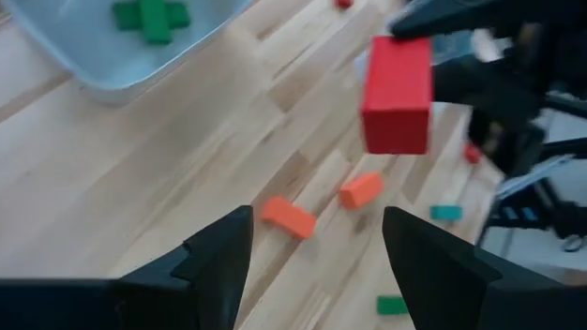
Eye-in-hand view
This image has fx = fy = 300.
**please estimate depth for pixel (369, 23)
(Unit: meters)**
0.517 meters

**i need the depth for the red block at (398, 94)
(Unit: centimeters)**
14.2 centimeters

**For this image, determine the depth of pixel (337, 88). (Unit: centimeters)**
46.4 centimeters

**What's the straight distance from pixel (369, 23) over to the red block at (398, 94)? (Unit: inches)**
17.1 inches

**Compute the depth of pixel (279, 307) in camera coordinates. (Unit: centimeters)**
37.7 centimeters

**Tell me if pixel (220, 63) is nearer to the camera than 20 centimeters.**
no

